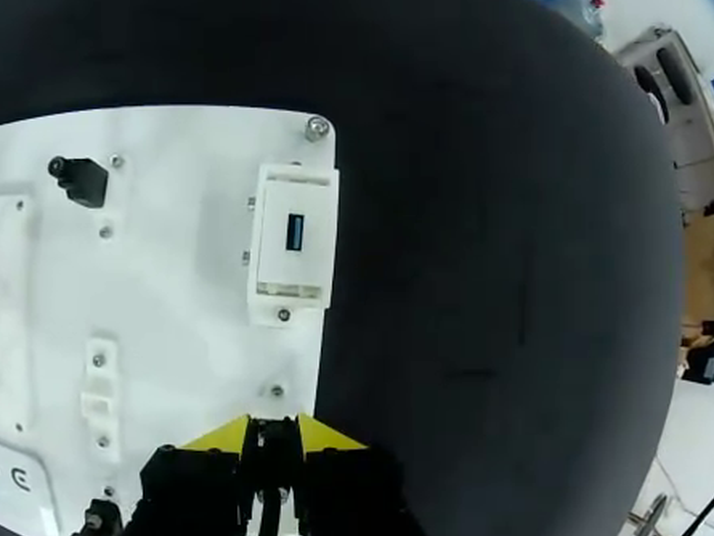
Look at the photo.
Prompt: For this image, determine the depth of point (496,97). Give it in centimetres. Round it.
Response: 18 cm

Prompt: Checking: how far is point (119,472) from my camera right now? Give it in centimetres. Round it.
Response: 11 cm

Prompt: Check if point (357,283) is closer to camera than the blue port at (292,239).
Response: nope

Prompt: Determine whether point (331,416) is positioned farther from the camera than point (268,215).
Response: yep

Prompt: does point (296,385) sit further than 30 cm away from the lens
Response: nope

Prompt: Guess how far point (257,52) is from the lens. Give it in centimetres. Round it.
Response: 14 cm

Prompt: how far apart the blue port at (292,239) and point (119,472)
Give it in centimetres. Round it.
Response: 13 cm

